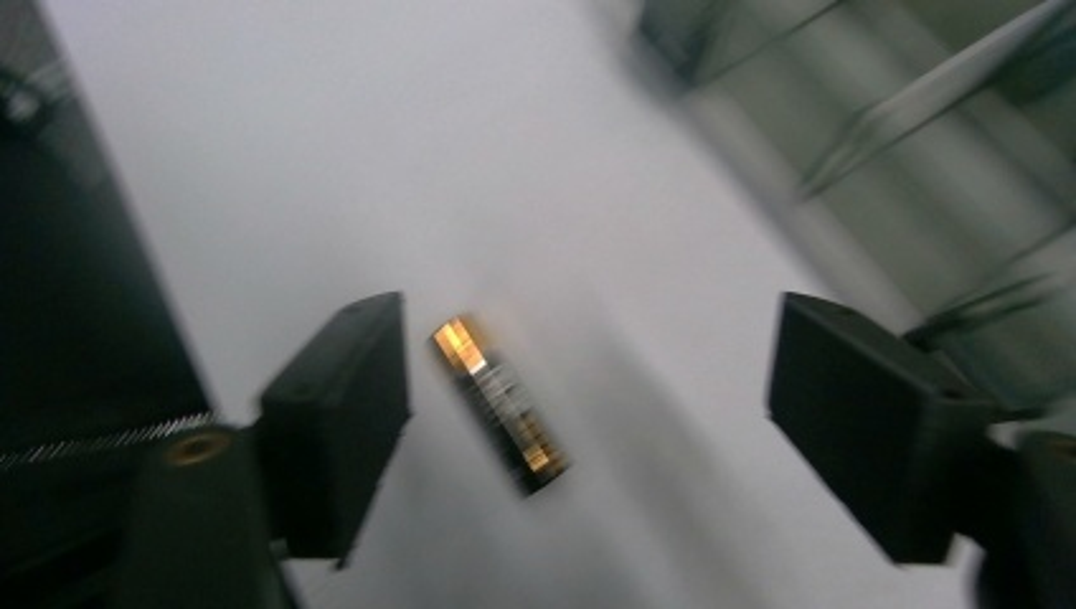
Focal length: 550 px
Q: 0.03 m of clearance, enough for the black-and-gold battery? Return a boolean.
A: True
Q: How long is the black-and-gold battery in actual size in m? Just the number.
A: 0.050
